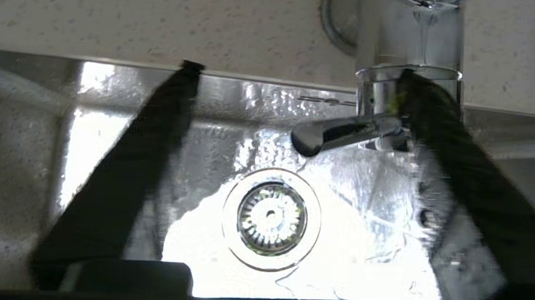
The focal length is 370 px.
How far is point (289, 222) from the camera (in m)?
0.432
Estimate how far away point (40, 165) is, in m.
0.344
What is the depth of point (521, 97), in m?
0.252
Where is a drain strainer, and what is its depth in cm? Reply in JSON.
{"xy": [270, 219], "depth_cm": 42.9}
